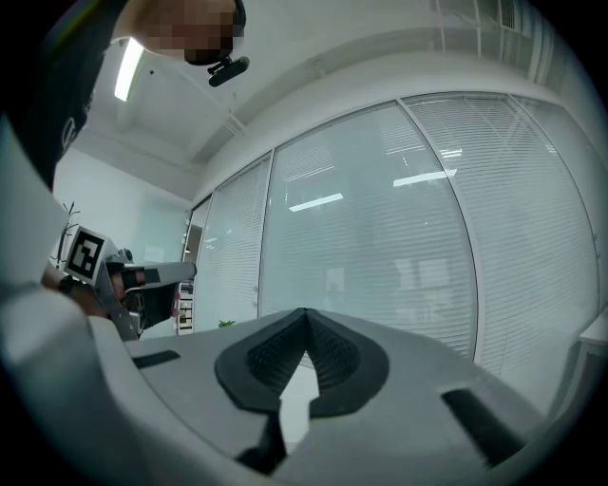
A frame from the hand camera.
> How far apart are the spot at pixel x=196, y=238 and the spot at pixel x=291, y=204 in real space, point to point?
227.7 centimetres
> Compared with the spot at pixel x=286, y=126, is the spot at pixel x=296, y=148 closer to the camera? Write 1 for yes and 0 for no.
1
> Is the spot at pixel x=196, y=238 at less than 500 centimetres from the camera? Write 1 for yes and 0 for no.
1
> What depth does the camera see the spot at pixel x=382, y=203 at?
60.9 centimetres
